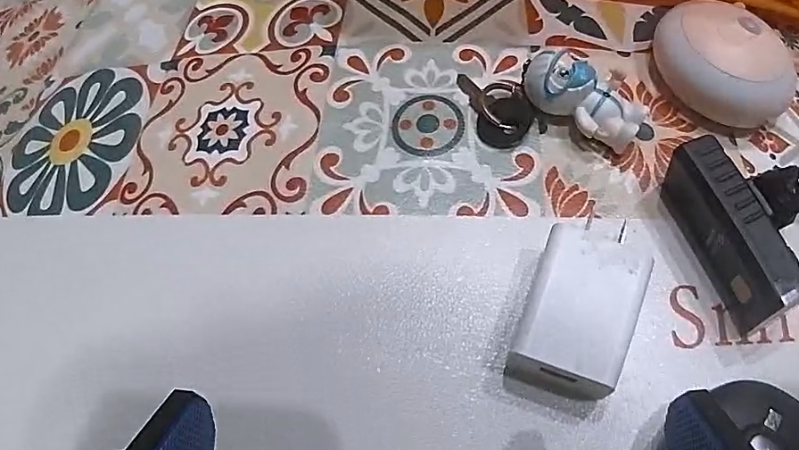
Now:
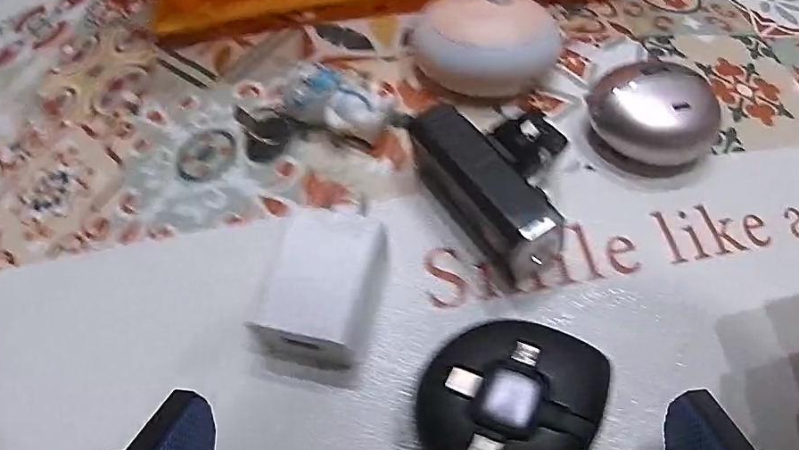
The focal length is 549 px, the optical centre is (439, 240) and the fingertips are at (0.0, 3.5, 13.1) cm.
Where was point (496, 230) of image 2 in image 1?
[750, 284]
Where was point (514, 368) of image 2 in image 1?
[765, 433]
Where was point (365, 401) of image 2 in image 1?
[610, 439]
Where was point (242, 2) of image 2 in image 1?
out of view
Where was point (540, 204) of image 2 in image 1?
[794, 268]
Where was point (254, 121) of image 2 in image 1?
[485, 97]
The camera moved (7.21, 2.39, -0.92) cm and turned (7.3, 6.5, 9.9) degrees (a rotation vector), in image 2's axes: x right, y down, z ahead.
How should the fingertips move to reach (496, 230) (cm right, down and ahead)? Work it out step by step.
Same point in image 1: (750, 284)
Lens distortion: too large to triangulate
Estimated depth ≈ 18.0 cm
Right of the camera = (x - centre x) * depth / focal length = (496 - 439) * 18.0 / 549 = 1.9 cm
Down from the camera = (y - centre y) * depth / focal length = (230 - 240) * 18.0 / 549 = -0.3 cm
Offset = (right, down, depth) - fingertips = (1.9, -0.3, 18.0) - (0.0, 3.5, 13.1) = (1.9, -3.8, 4.9) cm
Between the fingers? no
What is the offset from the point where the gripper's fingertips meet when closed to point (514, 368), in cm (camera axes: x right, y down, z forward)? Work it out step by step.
Same point in image 1: (765, 433)
Lens distortion: too large to triangulate
Estimated depth ≈ 15.1 cm
Right of the camera = (x - centre x) * depth / focal length = (514 - 439) * 15.1 / 549 = 2.1 cm
Down from the camera = (y - centre y) * depth / focal length = (368 - 240) * 15.1 / 549 = 3.5 cm
Offset = (right, down, depth) - fingertips = (2.1, 3.5, 15.1) - (0.0, 3.5, 13.1) = (2.1, 0.0, 2.0) cm
Between the fingers? no
